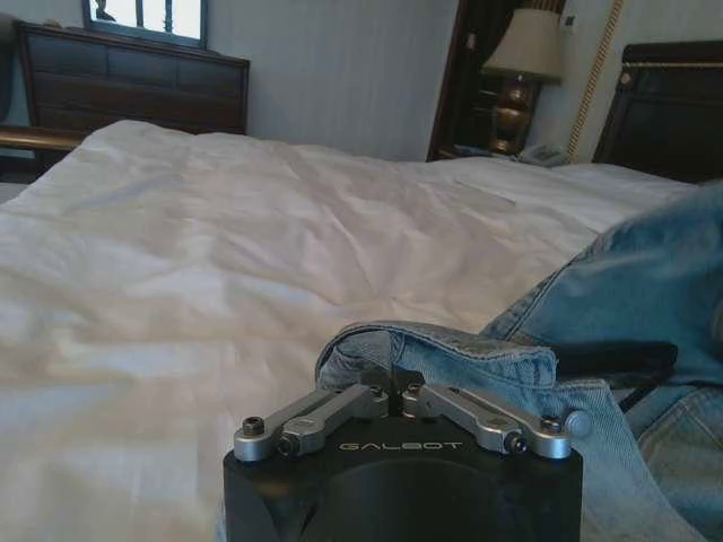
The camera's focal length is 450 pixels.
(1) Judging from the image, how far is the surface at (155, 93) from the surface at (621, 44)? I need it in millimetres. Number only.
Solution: 2443
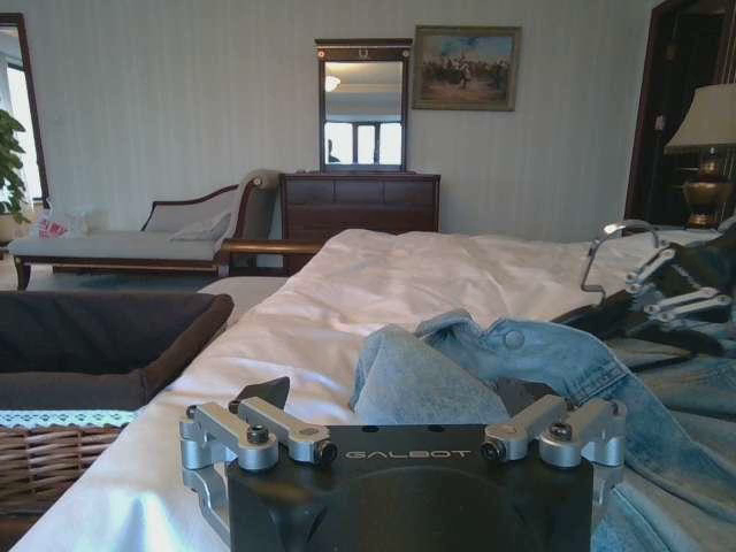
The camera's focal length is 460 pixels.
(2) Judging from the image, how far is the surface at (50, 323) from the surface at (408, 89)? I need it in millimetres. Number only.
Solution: 3311
